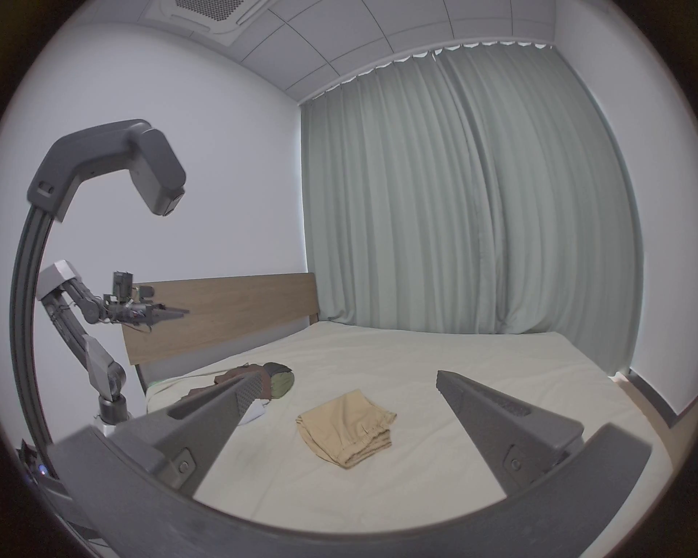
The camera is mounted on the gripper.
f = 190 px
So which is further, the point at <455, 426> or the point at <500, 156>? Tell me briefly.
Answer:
The point at <500, 156> lies farther out.
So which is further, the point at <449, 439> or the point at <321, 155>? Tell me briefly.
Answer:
The point at <321, 155> lies farther out.
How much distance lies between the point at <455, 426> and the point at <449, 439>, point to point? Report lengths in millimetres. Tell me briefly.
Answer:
I get 56mm.
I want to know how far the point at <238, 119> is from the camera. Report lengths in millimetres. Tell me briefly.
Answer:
I'd say 1109mm.
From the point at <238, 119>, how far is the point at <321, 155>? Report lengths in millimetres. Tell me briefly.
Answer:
Somewhere around 825mm.
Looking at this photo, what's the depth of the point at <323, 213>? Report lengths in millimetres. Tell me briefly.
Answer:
I'd estimate 1670mm.
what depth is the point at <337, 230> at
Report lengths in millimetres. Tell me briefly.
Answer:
It's 1617mm away.
